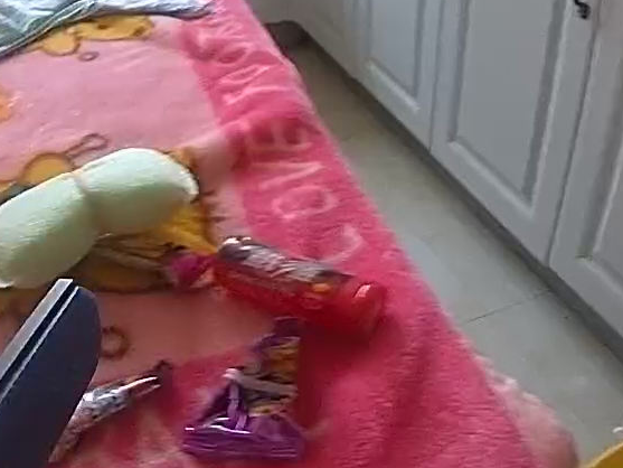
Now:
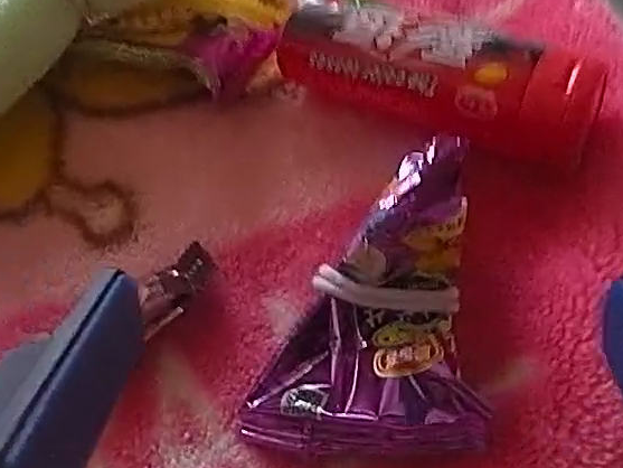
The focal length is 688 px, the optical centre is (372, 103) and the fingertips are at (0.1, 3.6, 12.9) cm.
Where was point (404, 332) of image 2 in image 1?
[267, 403]
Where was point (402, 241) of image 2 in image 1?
[266, 352]
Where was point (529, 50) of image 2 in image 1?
[342, 276]
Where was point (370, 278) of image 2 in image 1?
[252, 373]
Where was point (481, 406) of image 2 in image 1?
[302, 436]
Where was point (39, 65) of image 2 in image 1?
[74, 257]
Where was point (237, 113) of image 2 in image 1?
[188, 299]
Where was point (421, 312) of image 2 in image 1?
[276, 394]
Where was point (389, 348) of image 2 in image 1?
[259, 406]
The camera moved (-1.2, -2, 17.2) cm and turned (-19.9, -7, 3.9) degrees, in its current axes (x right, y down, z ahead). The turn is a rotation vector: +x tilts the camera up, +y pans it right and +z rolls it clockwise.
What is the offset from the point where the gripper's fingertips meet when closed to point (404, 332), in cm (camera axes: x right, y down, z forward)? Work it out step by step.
In image 1: (267, 403)
Lens distortion: too large to triangulate
Depth by eye ≈ 14.0 cm
Right of the camera ≈ 0.7 cm
Down from the camera ≈ 4.9 cm
From the fingertips = (right, down, depth) - fingertips = (0.7, 4.9, 14.0) - (0.1, 3.6, 12.9) = (0.6, 1.3, 1.1) cm
If I closed now, would that point be between the fingertips? maybe
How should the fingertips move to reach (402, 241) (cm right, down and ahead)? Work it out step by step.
In image 1: (266, 352)
Lens distortion: too large to triangulate
Depth by eye ≈ 13.6 cm
Right of the camera = (x - centre x) · depth / focal length = (402 - 372) · 13.6 / 688 = 0.6 cm
Down from the camera = (y - centre y) · depth / focal length = (241 - 103) · 13.6 / 688 = 2.7 cm
From the fingertips = (right, down, depth) - fingertips = (0.6, 2.7, 13.6) - (0.1, 3.6, 12.9) = (0.5, -0.9, 0.7) cm
If I closed now, would that point be between the fingertips? maybe
